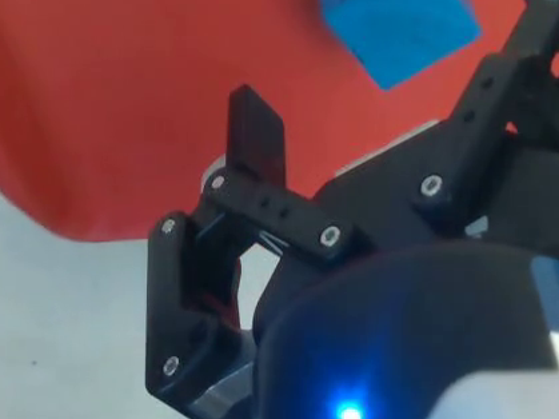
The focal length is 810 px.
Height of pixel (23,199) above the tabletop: 2.7 cm
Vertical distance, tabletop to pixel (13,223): 0.0 cm
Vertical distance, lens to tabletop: 33.2 cm
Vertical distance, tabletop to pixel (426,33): 5.2 cm
